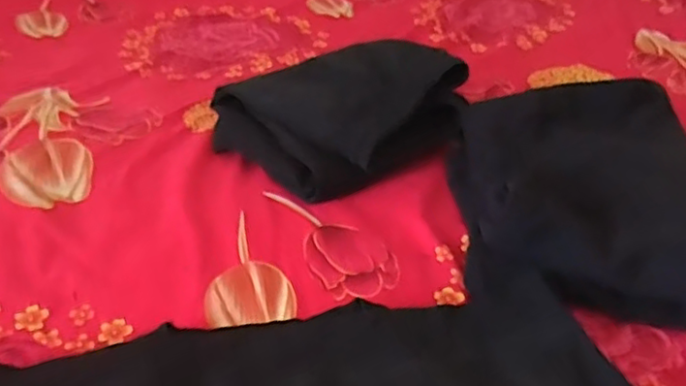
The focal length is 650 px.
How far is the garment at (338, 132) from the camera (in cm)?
90.6
